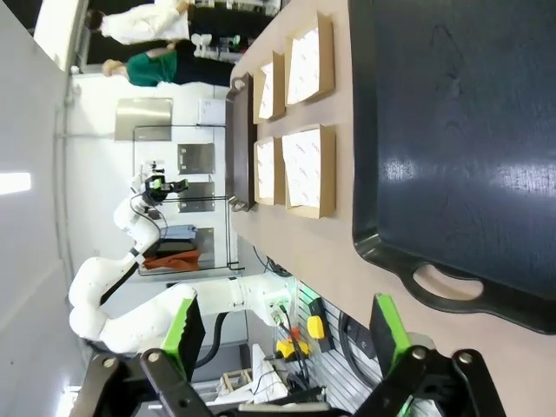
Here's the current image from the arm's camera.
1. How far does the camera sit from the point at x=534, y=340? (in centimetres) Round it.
18
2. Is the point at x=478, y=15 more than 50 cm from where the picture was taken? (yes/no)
No.
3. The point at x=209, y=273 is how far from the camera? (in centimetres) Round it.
428
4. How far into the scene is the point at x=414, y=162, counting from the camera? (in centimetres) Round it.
31
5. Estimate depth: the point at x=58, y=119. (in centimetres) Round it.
302
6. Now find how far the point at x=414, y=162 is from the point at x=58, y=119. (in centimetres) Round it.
408
